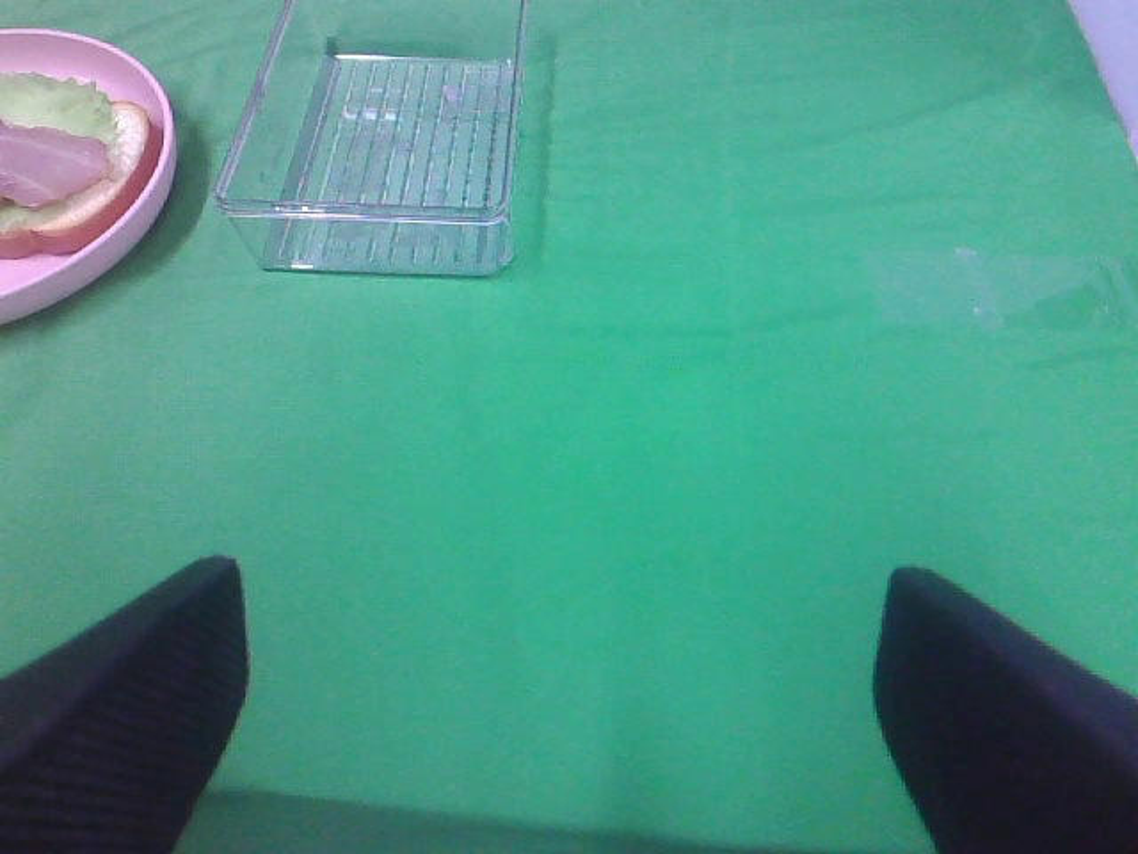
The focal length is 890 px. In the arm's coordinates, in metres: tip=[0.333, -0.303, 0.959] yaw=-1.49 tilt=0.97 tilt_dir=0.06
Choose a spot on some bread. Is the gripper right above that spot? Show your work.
Bread: pixel (61, 226)
Spot straight below the gripper: (536, 852)
Error right in the image ≈ -0.223 m
Error up in the image ≈ 0.261 m
Image right, in the arm's axes = (cos(yaw), sin(yaw)) = (cos(-1.49), sin(-1.49)) = (0.081, -0.997)
Image up, in the arm's axes = (-sin(yaw), cos(yaw)) = (0.997, 0.081)
Move = error right · image right + error up · image up = -0.223 · (0.081, -0.997) + 0.261 · (0.997, 0.081) = (0.242, 0.243) m
New position = tip + move = (0.333, -0.303) + (0.242, 0.243) = (0.575, -0.060) m
Length of the move = √(0.242² + 0.243²) = 0.343 m
Lined up (within 0.02 m)? 0.343 ≥ 0.02, so no
